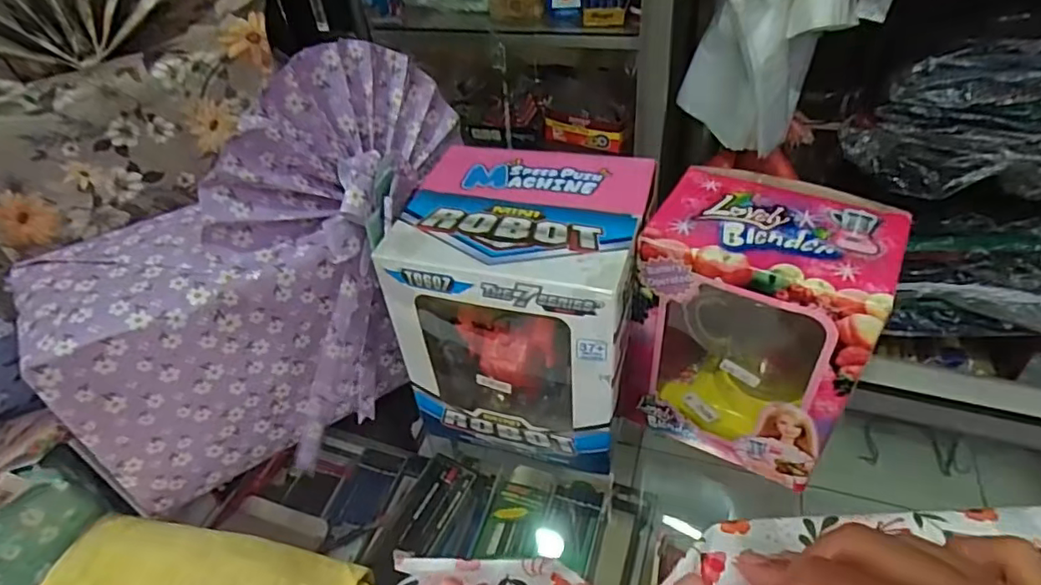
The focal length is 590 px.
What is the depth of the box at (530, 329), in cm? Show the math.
Endpoints: (534, 150), (534, 456)
Actual size ~ 18.2 cm
Size in the image = 456 - 150 = 306 px
Distance from the camera = focal length * actual size / size in the image = 590 * 18.2 / 306 = 35.1 cm
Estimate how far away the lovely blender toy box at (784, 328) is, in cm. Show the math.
Endpoints: (811, 183), (696, 449)
Actual size ~ 15.9 cm
Size in the image = sqrt((811 - 696)**2 + (449 - 183)**2) = 290 px
Distance from the camera = focal length * actual size / size in the image = 590 * 15.9 / 290 = 32.3 cm
